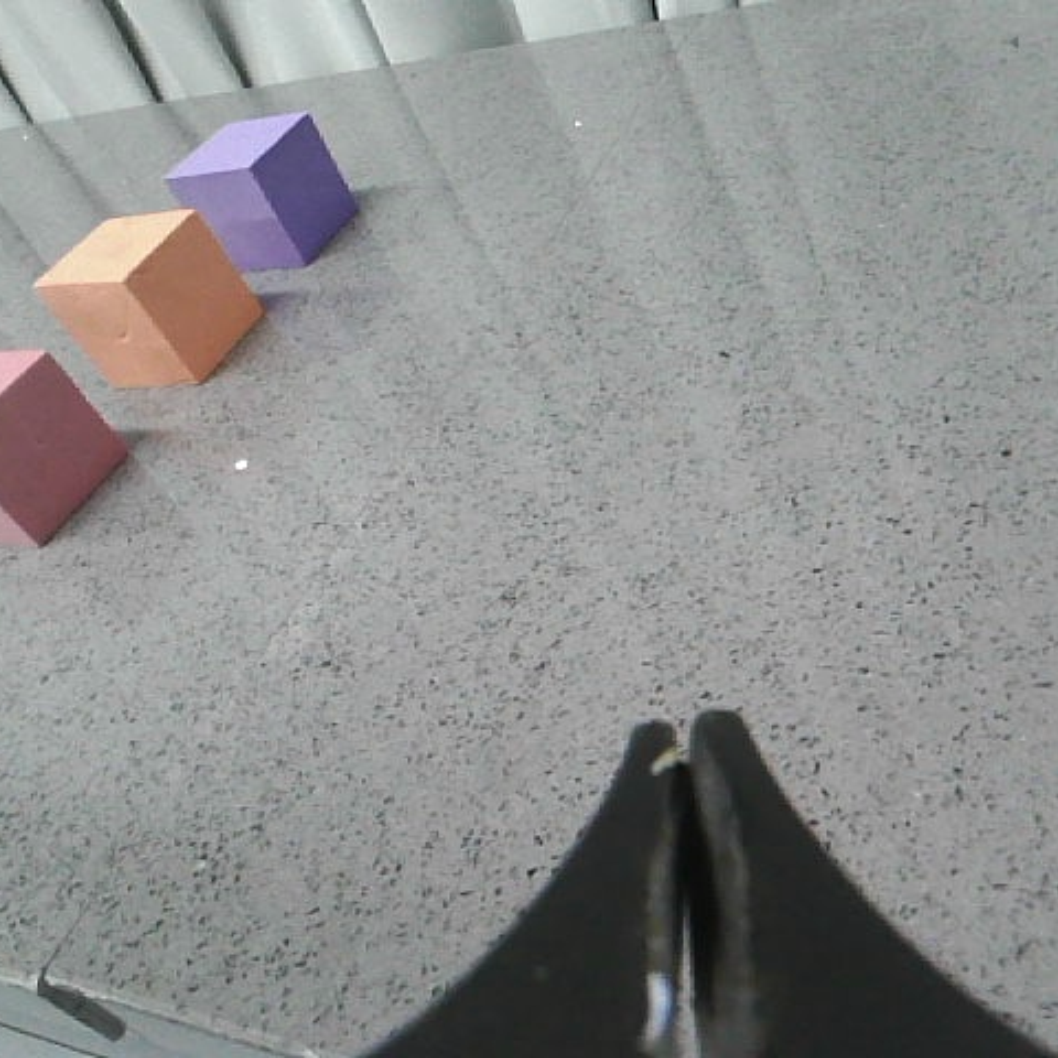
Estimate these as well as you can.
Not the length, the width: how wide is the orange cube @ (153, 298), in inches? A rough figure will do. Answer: roughly 3 in
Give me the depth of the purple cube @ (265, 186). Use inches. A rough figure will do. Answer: roughly 22 in
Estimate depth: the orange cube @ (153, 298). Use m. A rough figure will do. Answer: roughly 0.50 m
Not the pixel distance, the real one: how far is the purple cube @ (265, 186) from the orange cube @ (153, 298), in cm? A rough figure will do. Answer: roughly 10 cm
